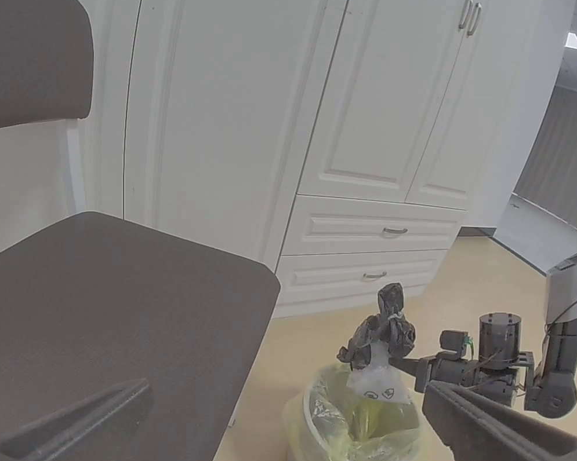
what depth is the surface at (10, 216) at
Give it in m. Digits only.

0.479

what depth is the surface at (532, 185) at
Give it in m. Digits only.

4.777

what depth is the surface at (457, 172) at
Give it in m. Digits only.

0.972

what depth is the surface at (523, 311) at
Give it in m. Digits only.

1.393

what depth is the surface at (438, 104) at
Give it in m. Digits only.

0.785

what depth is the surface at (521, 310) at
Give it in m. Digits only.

1.406

